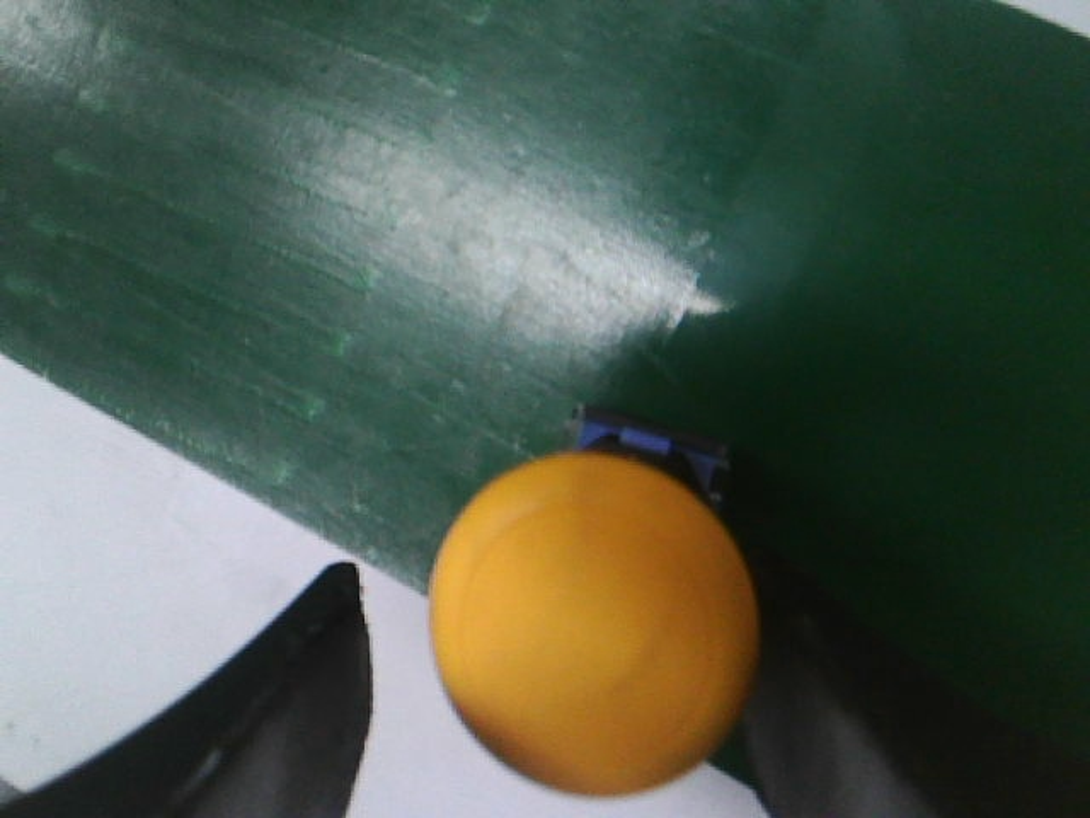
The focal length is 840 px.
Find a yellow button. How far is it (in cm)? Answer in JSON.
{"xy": [596, 605], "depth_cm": 9.4}
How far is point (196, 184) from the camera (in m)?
0.185
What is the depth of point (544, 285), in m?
0.170
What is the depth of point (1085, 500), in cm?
15.3
